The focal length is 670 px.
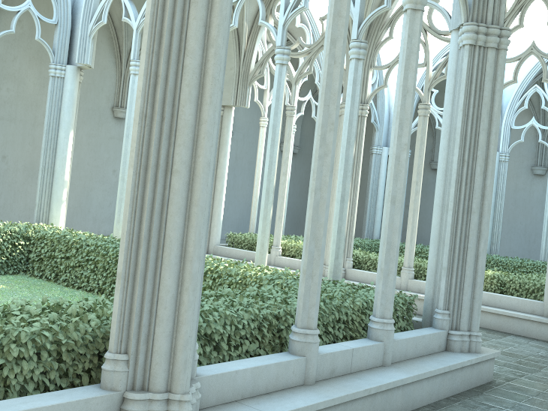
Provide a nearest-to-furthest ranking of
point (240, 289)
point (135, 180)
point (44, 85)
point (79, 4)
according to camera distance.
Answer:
point (135, 180) → point (240, 289) → point (79, 4) → point (44, 85)

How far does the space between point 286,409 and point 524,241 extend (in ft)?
70.8

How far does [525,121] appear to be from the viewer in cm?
2462

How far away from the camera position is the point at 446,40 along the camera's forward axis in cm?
1306

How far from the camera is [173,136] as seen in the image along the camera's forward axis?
4037 mm

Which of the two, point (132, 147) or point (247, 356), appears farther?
point (247, 356)

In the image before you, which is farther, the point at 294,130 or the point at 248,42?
the point at 294,130

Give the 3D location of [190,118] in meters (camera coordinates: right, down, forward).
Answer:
(-0.51, -0.53, 4.04)

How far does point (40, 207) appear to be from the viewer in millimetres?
12900

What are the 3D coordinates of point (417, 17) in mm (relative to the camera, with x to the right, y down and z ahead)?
(1398, -1831, 6499)

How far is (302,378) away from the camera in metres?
5.45

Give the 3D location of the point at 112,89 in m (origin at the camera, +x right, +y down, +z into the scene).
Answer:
(-4.67, -3.37, 19.07)

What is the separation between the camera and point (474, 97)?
25.1 feet

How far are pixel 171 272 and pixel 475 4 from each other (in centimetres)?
536

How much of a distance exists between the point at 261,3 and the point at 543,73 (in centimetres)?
541

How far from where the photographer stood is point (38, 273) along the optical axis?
1133 centimetres

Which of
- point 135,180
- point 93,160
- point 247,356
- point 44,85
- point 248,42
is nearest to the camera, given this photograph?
point 135,180

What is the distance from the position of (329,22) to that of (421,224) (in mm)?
22210

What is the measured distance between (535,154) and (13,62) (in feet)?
58.7

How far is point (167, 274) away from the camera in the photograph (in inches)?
159

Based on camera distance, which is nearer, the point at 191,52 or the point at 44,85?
the point at 191,52

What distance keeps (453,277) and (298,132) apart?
60.8ft

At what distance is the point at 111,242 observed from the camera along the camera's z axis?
1032cm
